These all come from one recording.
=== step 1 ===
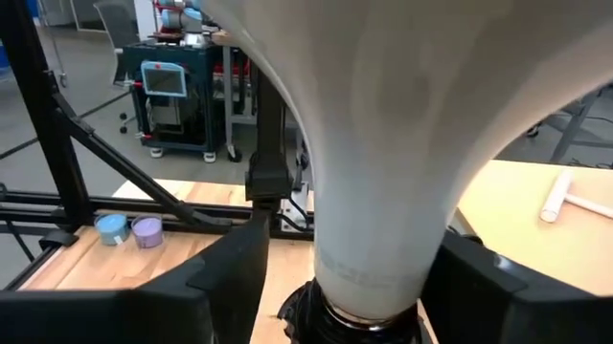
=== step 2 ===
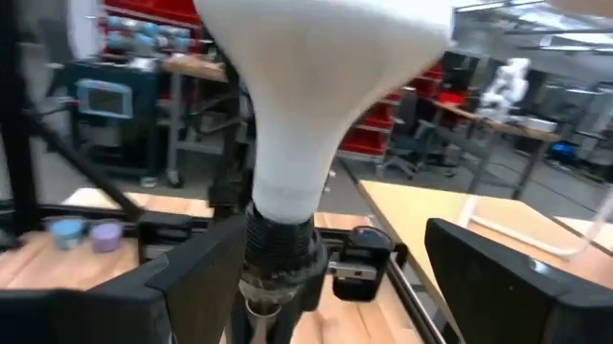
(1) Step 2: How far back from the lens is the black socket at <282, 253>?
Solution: 148 millimeters
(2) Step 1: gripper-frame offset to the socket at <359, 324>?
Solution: 4 millimeters right, 16 millimeters down and 28 millimeters back
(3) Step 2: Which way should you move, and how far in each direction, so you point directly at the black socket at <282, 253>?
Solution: 23 millimeters left and 33 millimeters down
